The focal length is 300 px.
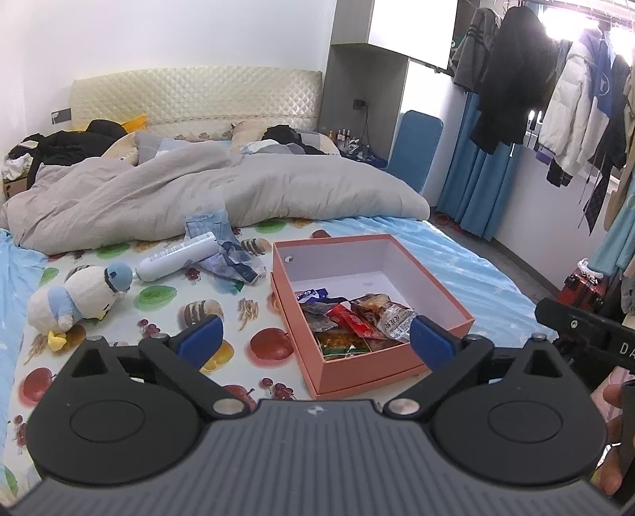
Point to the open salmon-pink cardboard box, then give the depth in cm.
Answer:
(404,253), 70.2 cm

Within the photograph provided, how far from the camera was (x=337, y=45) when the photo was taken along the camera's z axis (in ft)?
5.877

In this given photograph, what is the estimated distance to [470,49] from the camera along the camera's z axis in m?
1.190

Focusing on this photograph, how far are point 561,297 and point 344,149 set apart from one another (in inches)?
73.29

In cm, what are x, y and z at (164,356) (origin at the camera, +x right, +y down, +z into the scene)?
(-4.6, 3.2, 7.7)

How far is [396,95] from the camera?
1.871m

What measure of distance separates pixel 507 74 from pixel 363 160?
1.234 meters

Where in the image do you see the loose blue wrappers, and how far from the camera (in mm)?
(230, 262), 697 mm

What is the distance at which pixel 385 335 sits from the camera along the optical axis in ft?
1.775

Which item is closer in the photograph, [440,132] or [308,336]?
[308,336]

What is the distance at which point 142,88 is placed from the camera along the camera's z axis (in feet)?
4.848

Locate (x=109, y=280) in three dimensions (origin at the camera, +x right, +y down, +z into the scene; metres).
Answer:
(-0.425, 0.064, 0.499)

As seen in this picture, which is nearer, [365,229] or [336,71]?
[365,229]

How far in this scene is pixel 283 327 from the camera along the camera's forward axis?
0.602m

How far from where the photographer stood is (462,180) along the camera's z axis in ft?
7.731

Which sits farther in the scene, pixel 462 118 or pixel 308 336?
pixel 462 118

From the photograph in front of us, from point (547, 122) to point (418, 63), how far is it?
118.4 cm

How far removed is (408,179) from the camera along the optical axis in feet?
6.439

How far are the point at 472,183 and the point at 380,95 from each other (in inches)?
42.15
